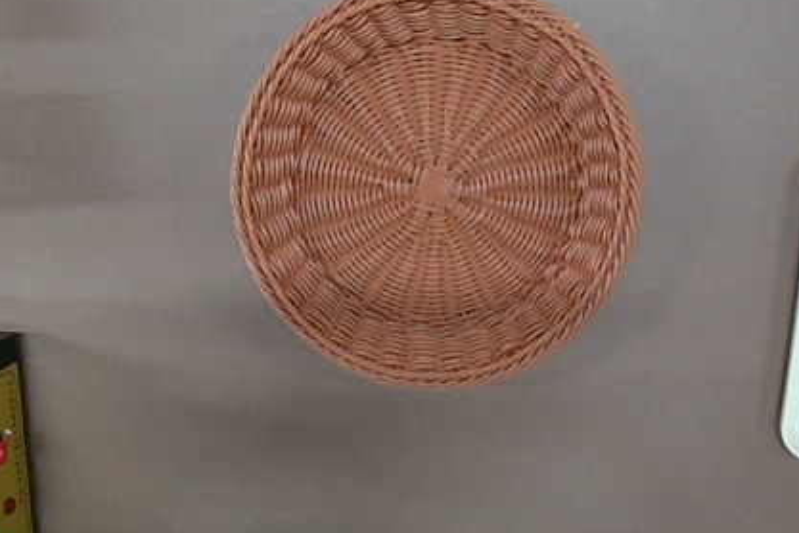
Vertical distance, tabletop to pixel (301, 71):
44 mm
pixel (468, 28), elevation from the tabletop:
30 mm
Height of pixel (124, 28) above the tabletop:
0 mm
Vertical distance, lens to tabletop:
594 mm
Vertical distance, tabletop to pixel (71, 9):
0 mm
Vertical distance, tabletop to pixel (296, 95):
35 mm
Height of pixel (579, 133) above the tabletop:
23 mm
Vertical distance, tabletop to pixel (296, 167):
16 mm
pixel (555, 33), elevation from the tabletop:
60 mm
